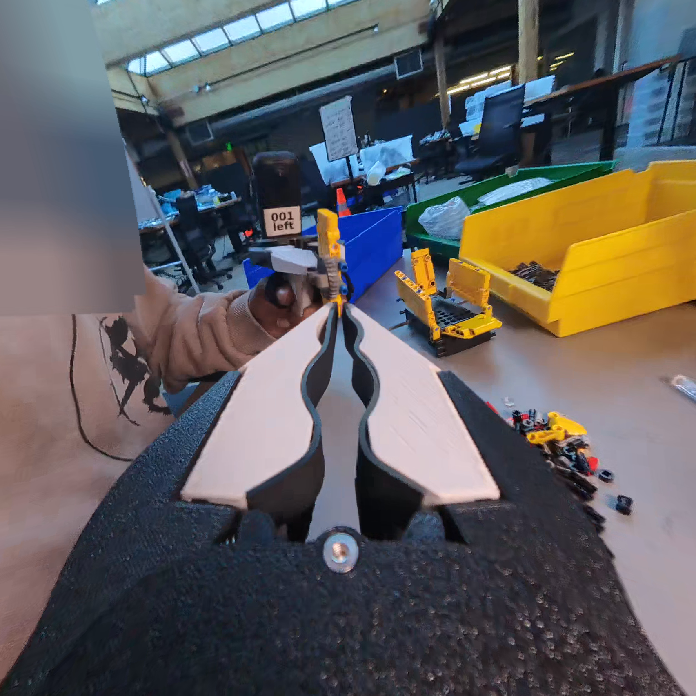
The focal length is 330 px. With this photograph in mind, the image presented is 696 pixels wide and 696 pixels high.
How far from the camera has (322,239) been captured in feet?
0.710

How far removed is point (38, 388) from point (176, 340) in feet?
0.509

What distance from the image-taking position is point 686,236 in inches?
11.57

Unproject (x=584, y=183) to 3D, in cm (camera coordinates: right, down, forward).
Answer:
(33.3, -23.5, 46.1)

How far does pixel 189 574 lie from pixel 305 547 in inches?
0.68

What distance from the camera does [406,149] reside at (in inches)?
103.02

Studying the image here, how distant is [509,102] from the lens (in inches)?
124.38

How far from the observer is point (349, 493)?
0.821 ft

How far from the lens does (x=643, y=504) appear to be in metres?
0.195

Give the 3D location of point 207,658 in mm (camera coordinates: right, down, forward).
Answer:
(-18, 39, 42)

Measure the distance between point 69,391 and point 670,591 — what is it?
40.7cm

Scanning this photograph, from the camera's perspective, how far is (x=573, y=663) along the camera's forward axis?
43 millimetres

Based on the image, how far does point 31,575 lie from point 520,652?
27.6cm

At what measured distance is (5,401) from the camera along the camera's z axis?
224 mm

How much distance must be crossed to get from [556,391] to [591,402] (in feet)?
0.085

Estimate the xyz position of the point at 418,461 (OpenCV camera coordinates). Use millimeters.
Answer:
(15, 24, 71)

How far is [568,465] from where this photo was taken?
221mm

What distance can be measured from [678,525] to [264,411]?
236mm
